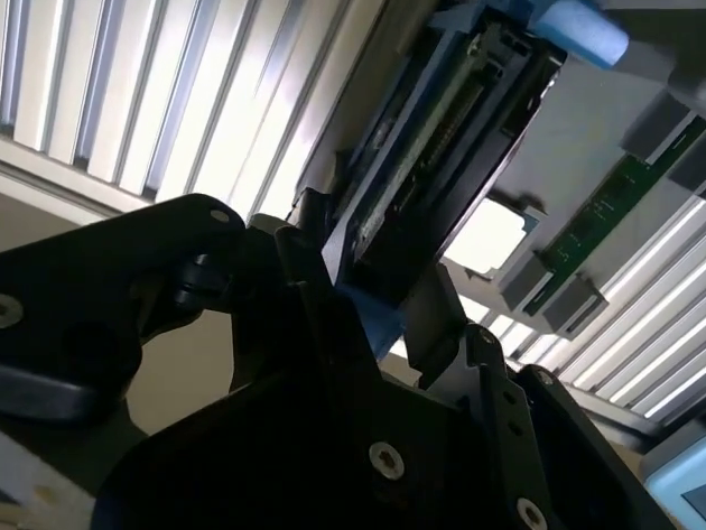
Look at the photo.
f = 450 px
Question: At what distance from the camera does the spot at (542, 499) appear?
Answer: 2.8 inches

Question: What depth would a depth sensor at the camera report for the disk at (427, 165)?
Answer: 4.0 inches

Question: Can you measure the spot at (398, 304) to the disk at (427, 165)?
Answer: 1.4 inches

